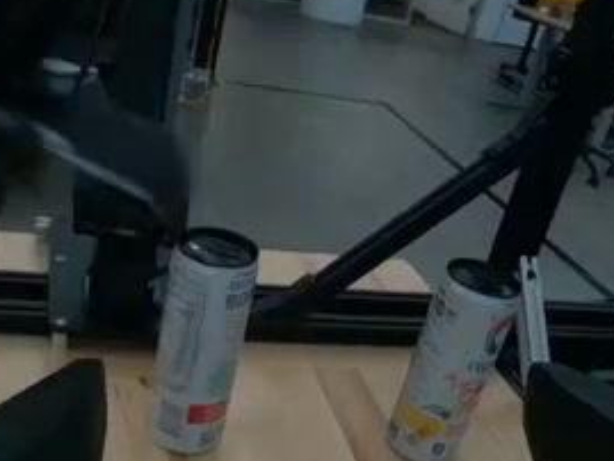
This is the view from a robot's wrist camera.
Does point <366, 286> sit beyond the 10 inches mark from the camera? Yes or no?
Yes.
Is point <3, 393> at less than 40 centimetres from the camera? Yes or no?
No.
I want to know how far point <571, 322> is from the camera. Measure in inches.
Looks like 32.6 inches.
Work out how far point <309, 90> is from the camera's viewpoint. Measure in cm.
The depth is 495.4 centimetres.
